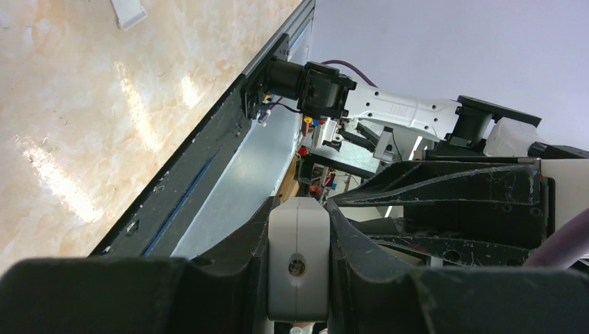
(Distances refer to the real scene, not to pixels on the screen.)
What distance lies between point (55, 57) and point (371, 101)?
1.369 feet

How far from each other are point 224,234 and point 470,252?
0.499 metres

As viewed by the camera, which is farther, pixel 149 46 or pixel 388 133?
pixel 388 133

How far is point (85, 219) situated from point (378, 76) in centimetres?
75.9

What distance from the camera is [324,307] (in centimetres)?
9.1

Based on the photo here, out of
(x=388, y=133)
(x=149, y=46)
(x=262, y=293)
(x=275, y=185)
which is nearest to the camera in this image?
(x=262, y=293)

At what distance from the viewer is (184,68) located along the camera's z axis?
30.2cm

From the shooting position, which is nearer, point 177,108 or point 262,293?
point 262,293

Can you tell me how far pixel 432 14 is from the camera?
0.677 metres

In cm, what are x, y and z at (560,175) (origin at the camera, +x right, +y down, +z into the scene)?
(15.1, 0.5, 17.2)

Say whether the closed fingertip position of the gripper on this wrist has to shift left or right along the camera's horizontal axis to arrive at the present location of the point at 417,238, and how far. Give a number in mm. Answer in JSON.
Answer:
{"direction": "right", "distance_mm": 73}

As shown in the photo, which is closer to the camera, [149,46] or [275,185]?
[149,46]

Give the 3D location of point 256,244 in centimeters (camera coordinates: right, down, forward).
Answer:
(-1.3, 2.3, 8.8)

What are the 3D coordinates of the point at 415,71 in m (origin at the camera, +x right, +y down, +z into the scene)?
(0.304, -0.250, 0.781)

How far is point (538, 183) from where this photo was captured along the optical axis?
0.169 metres

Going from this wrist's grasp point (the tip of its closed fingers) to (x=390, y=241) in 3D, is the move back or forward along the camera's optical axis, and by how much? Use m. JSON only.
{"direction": "forward", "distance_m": 0.037}

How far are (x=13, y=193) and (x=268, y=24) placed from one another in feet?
1.374

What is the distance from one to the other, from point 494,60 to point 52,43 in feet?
2.715

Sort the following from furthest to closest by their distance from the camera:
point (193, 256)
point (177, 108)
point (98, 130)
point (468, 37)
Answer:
point (468, 37), point (193, 256), point (177, 108), point (98, 130)

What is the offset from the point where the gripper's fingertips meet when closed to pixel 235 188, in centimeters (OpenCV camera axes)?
(-12.4, 2.2, 42.8)

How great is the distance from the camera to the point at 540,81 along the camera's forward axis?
0.707 metres

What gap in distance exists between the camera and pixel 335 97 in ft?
1.610

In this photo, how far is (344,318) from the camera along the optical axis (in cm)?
7.3

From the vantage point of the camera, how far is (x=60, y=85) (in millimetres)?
183

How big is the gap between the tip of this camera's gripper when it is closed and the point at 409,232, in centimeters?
9.1

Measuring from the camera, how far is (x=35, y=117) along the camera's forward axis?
17.5 centimetres

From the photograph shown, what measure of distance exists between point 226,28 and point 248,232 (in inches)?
12.92
